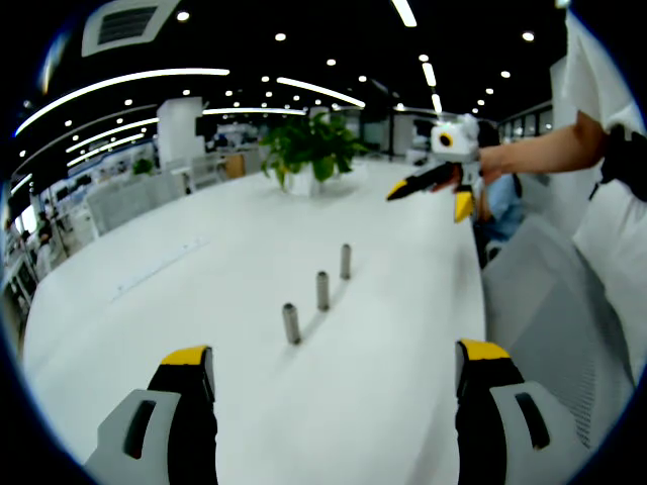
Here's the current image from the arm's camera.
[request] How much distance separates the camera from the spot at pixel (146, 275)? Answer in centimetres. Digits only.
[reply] 32.2
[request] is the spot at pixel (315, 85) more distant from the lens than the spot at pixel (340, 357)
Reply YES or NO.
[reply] YES
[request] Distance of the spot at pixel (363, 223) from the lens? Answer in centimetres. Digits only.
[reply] 53.0
